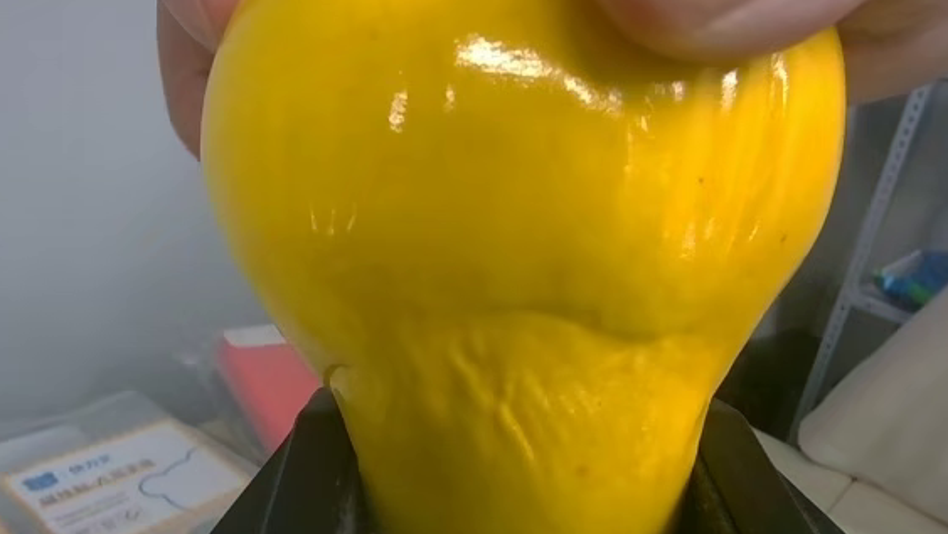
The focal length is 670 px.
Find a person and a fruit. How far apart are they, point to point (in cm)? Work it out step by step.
Person: at (711, 0), depth ≈ 5.1 cm
Fruit: at (524, 268), depth ≈ 5.5 cm
Difference across the image ≈ 2.5 cm
Depth difference = 5.5 − 5.1 = 0.4 cm
Distance = √(difference across the image² + depth difference²) = √(2.5² + 0.4²) = 2.5 cm
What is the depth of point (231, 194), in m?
0.061
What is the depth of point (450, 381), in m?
0.060
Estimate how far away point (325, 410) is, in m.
0.077
